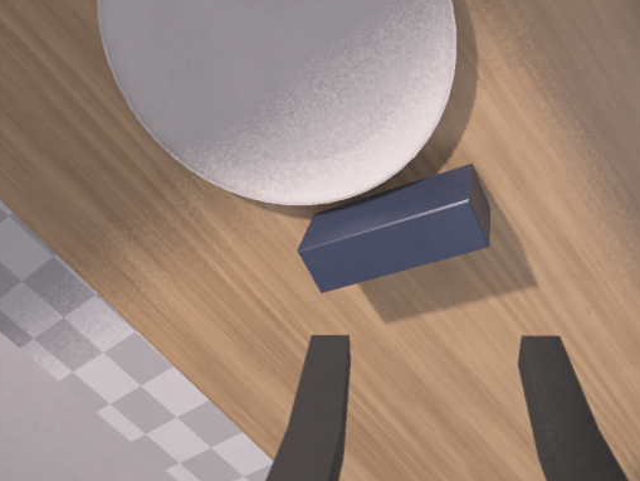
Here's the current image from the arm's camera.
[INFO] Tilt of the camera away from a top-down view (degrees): 36
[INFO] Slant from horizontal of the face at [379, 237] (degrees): 0
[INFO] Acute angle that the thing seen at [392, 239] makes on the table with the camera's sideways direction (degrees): 27
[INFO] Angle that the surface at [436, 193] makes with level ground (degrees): 90
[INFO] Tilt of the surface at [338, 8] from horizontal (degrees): 0
